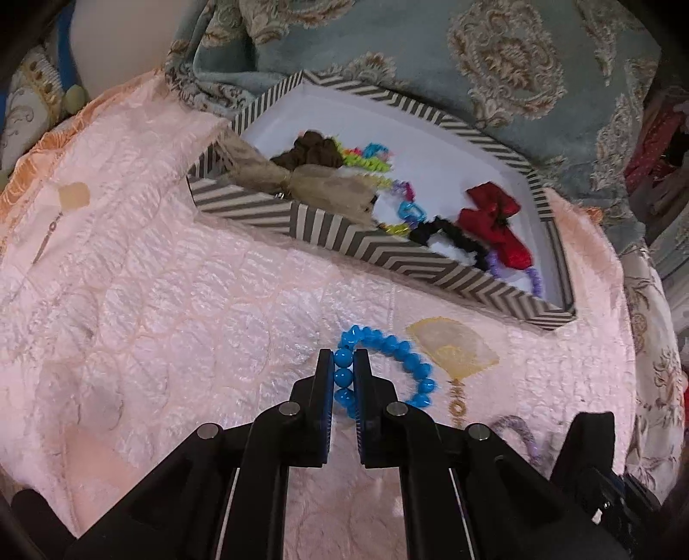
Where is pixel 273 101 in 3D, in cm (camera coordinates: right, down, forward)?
(-7.4, -19.2, 21.6)

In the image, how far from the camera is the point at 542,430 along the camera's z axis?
146 millimetres

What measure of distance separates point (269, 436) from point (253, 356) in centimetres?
7.3

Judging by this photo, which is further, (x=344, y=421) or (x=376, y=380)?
(x=344, y=421)

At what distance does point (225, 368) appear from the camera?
0.410ft

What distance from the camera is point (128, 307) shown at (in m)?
0.117

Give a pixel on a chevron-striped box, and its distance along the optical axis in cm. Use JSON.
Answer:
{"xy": [344, 241], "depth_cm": 16.3}

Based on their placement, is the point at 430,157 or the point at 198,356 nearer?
the point at 198,356

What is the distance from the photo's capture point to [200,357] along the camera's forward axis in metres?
0.122

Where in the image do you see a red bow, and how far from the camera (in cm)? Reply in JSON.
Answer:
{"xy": [490, 219], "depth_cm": 21.0}

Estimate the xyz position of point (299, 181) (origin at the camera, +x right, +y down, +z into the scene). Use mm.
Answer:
(-28, -67, 155)

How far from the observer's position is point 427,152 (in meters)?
0.260

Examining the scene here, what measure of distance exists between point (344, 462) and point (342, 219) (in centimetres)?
13.3

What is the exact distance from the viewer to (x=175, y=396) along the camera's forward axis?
0.358ft

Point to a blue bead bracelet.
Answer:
(413, 365)

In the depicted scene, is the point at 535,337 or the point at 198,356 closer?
the point at 198,356

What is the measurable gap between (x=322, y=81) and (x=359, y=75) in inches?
1.90

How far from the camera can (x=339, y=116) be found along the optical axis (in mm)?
253

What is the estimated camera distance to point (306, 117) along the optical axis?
0.240 m

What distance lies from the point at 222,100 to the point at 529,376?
0.424 meters
